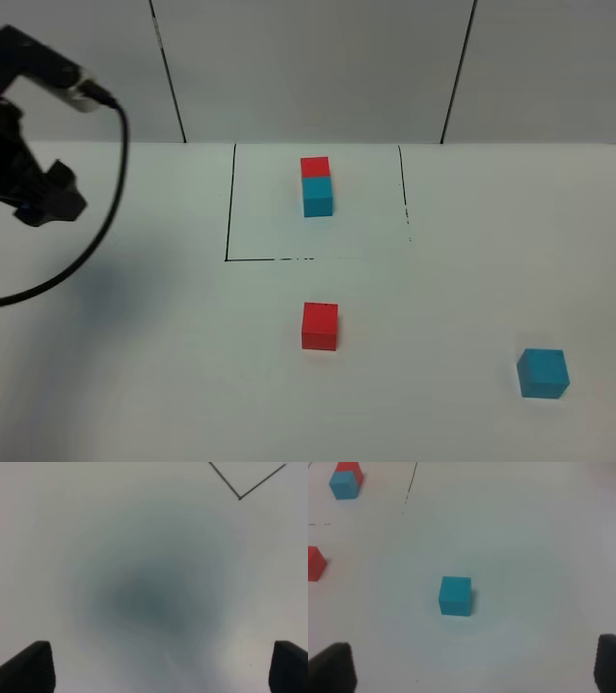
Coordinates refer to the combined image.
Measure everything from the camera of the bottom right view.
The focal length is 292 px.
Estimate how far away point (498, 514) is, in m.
0.547
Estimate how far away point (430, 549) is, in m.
0.493
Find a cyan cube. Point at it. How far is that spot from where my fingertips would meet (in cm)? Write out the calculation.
Where the fingertips would meet: at (468, 650), depth ≈ 12.0 cm
Cyan cube: at (455, 596), depth ≈ 38.5 cm
Ahead = object depth - fingertip depth = 38.5 - 12.0 = 26.5 cm
Right of the fingertips ≈ -1.2 cm
Down from the fingertips ≈ -0.6 cm
Total distance = sqrt(ahead^2 + right^2 + down^2) = sqrt(26.5^2 + (-1.2)^2 + (-0.6)^2) = 26.5 cm
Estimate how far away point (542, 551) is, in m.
0.483
